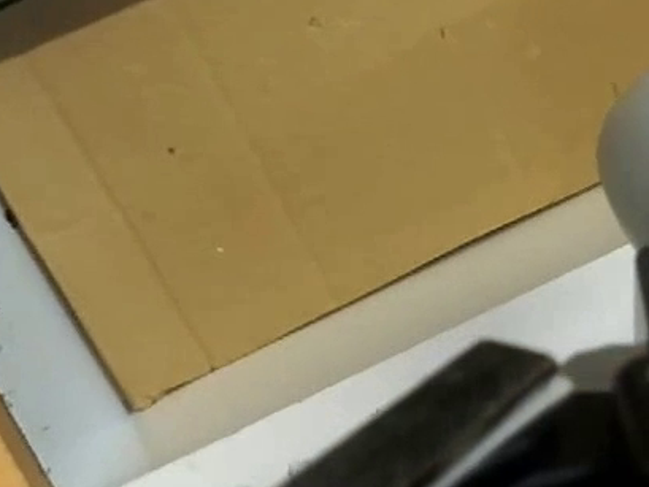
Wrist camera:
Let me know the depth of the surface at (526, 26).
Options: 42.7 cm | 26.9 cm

42.7 cm

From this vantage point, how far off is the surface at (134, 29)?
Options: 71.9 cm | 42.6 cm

42.6 cm

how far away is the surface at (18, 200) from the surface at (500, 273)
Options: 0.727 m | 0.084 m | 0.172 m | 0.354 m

0.172 m

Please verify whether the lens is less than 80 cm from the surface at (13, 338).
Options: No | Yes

Yes

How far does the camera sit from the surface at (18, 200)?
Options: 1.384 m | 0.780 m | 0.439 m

0.439 m

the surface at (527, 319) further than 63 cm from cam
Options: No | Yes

No

